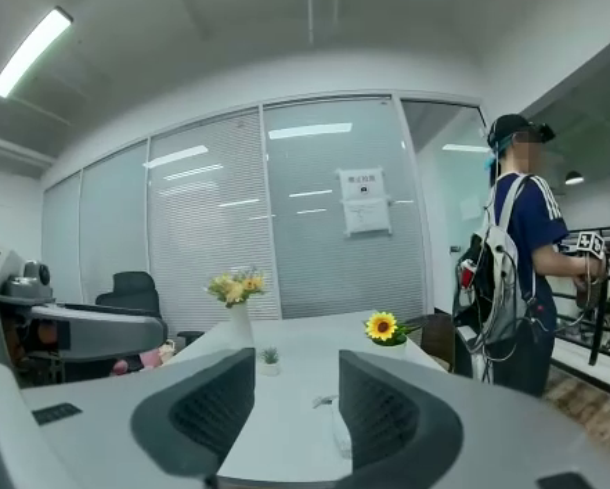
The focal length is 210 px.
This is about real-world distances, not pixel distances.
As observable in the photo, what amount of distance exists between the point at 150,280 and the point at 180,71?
78.72 inches

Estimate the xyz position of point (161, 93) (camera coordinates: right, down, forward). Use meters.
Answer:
(-1.385, -1.486, 1.514)

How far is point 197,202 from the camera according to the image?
147.2 centimetres

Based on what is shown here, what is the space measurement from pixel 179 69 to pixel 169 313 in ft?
7.578

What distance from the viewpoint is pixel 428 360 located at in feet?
1.840

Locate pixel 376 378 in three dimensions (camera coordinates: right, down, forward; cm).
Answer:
(2.9, 5.4, 7.3)

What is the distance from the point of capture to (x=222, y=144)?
1.486 metres

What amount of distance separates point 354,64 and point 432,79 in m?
0.732

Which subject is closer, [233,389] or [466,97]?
[233,389]

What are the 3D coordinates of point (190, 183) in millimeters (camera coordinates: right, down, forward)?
(-904, -486, 1482)

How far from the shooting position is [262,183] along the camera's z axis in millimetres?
1461

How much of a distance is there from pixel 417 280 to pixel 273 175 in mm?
1308

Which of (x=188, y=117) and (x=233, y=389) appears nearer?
(x=233, y=389)

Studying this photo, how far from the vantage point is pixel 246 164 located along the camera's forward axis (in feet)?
4.829

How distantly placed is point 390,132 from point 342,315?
4.580 ft

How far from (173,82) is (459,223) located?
10.974 ft

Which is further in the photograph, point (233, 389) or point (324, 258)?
point (324, 258)

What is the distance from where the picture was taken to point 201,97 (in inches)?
59.10

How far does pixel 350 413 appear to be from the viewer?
3.53 inches

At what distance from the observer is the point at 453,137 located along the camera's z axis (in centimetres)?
174.9

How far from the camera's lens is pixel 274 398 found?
0.488 metres
